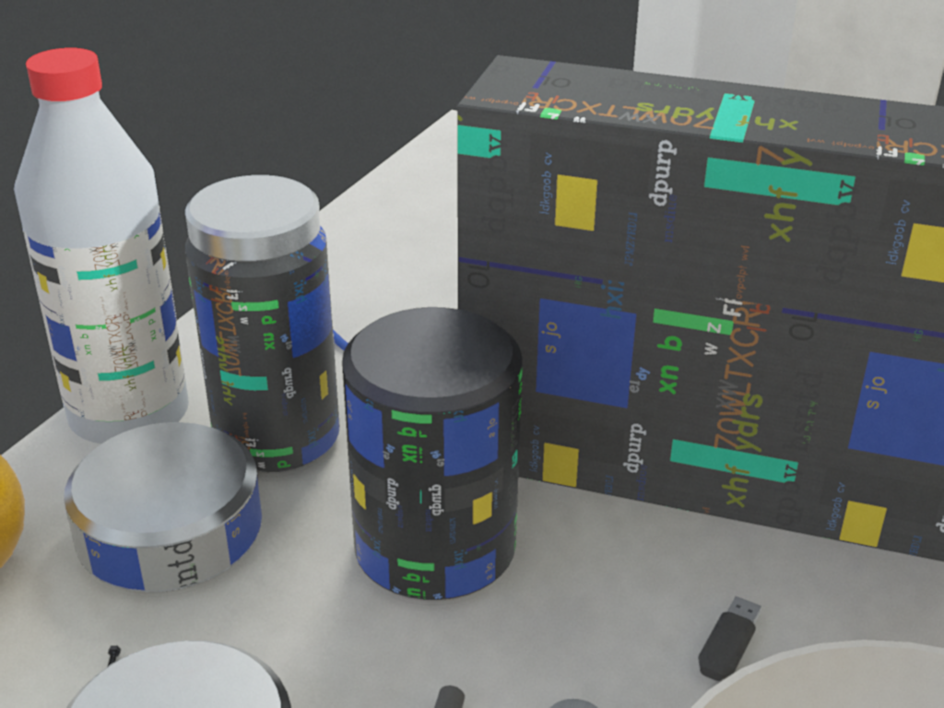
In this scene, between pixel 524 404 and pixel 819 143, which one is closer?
pixel 819 143

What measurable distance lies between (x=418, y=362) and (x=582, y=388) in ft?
0.331

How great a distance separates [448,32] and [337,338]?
2.463m

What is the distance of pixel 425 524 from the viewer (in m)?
0.504

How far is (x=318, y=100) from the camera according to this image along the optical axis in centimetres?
267.6

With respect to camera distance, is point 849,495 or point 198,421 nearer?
point 849,495

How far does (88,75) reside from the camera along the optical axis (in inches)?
21.15

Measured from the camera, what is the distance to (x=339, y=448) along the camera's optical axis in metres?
0.622

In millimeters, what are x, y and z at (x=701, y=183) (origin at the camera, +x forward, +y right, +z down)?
(489, 92, -68)

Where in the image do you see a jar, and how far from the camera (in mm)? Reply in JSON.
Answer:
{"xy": [265, 317], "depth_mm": 548}

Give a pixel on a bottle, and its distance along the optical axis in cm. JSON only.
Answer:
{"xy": [98, 256], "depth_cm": 56.3}

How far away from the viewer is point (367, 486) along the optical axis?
508 mm

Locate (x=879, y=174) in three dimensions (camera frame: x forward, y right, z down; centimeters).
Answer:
(46.6, 15.5, -6.8)

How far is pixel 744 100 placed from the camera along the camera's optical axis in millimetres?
508

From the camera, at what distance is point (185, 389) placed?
25.39 inches

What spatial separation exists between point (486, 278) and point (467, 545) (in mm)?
118

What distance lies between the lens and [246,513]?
54.4 cm

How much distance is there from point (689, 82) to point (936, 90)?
1360 mm
